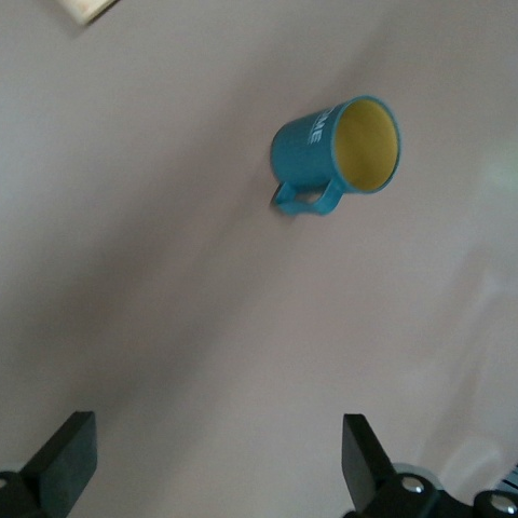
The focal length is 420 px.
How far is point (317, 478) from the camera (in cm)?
49.3
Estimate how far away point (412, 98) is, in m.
0.511
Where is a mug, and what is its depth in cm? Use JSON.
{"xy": [312, 150], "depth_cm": 35.1}
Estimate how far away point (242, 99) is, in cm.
39.3
